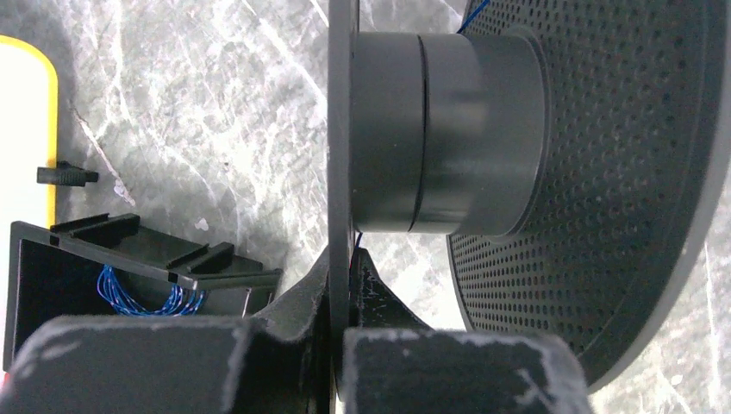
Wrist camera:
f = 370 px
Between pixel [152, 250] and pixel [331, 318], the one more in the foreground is pixel [331, 318].
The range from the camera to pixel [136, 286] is 337 mm.
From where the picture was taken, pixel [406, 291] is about 303 mm away.
